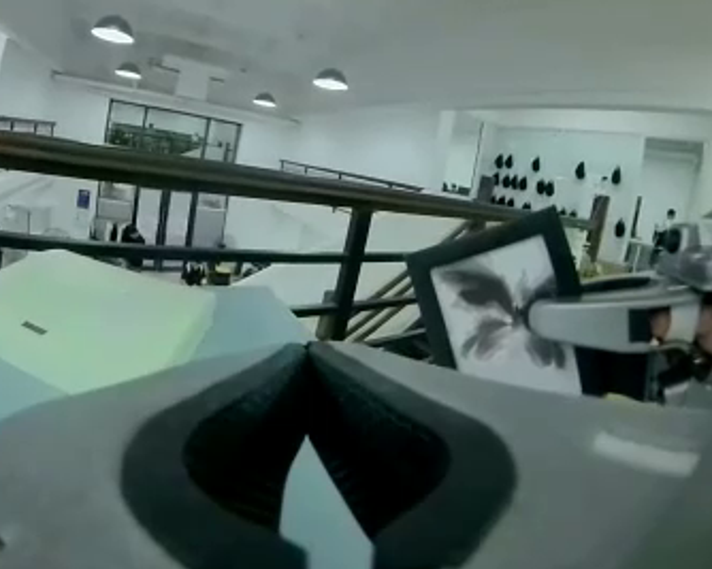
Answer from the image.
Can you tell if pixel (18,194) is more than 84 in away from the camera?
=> yes
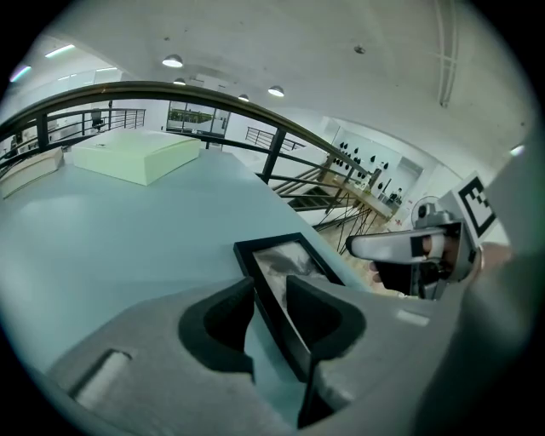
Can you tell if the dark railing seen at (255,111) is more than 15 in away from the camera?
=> yes
